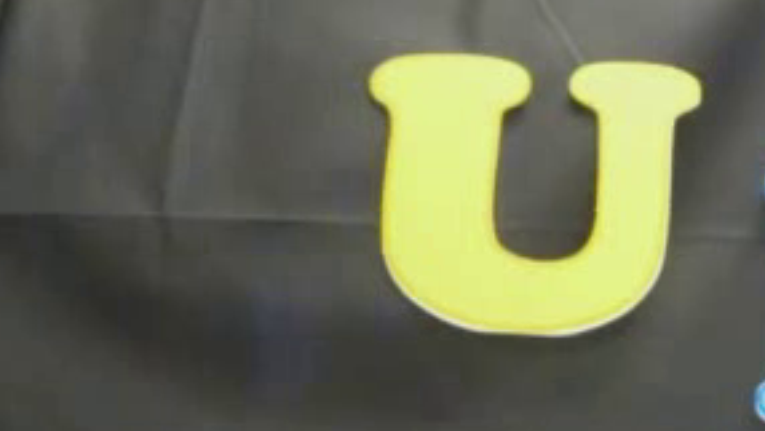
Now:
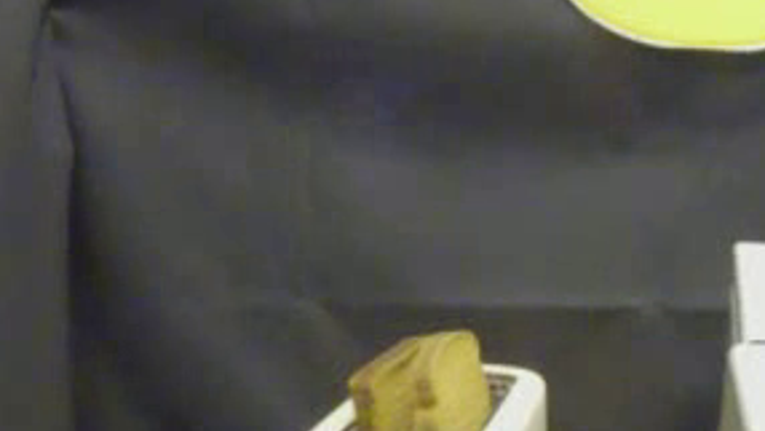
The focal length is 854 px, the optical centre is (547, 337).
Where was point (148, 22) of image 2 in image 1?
[30, 268]
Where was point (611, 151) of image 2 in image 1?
[424, 421]
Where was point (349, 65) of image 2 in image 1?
[196, 328]
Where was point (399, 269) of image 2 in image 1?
out of view
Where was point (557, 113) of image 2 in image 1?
[377, 385]
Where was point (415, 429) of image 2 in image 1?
out of view
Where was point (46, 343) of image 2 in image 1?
out of view
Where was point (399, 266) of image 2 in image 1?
out of view
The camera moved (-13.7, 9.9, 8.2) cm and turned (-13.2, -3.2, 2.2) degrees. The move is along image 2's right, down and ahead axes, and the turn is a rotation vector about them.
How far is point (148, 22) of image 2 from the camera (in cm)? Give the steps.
Same point in image 1: (30, 268)
Lens distortion: too large to triangulate
Depth ~ 72.8 cm
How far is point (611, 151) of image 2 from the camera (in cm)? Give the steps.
Same point in image 1: (424, 421)
Lens distortion: too large to triangulate
Depth ~ 78.2 cm
